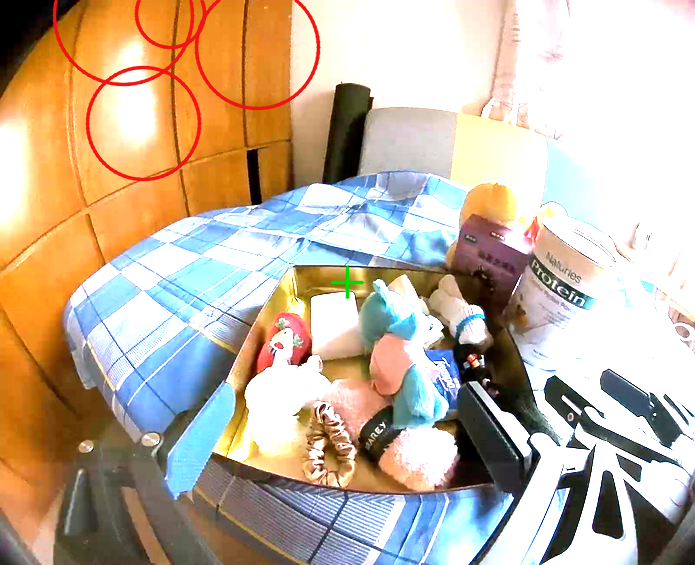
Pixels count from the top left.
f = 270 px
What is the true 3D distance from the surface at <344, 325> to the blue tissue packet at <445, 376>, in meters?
about 0.127 m
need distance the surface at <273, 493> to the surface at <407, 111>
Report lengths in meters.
about 1.186 m
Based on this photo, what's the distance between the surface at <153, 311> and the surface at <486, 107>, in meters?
about 1.341 m
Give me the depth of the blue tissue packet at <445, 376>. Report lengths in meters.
about 0.234 m
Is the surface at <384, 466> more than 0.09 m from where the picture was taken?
yes
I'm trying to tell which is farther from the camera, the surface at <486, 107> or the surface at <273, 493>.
the surface at <486, 107>
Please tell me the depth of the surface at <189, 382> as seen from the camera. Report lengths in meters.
about 0.261 m
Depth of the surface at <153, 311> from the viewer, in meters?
about 0.358 m
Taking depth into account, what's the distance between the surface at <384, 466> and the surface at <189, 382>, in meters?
about 0.228 m
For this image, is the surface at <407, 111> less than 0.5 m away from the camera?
no
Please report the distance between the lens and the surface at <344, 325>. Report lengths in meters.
about 0.306 m
